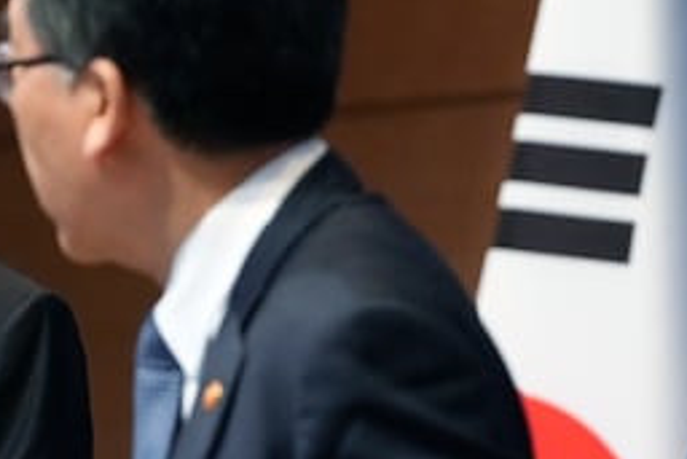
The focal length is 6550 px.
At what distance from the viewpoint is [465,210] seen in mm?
15332

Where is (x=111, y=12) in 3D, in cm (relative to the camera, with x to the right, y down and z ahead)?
(-16, -15, 446)

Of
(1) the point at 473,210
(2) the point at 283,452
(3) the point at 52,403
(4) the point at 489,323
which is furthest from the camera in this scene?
(1) the point at 473,210

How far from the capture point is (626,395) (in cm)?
854

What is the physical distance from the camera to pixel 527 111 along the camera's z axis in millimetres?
8596

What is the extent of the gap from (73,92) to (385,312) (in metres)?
0.36

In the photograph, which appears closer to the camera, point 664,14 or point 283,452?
point 283,452

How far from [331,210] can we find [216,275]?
10cm

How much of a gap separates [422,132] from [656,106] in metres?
7.10

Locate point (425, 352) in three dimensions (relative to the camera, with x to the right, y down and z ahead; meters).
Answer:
(0.05, 0.08, 4.27)

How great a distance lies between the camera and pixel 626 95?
8.55m

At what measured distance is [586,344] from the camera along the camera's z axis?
28.0 feet

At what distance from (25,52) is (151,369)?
27cm

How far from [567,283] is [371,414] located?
434cm

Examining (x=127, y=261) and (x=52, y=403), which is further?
(x=52, y=403)

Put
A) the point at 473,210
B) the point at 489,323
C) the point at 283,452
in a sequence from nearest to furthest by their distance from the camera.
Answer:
1. the point at 283,452
2. the point at 489,323
3. the point at 473,210

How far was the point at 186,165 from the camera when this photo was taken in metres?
4.53

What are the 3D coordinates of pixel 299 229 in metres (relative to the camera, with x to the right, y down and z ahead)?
(-0.03, 0.00, 4.50)

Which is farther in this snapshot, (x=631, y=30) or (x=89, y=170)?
(x=631, y=30)

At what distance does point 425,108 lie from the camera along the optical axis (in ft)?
51.4

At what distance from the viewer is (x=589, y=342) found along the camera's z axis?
8546 millimetres

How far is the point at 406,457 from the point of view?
13.8ft

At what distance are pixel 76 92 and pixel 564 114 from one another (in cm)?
408
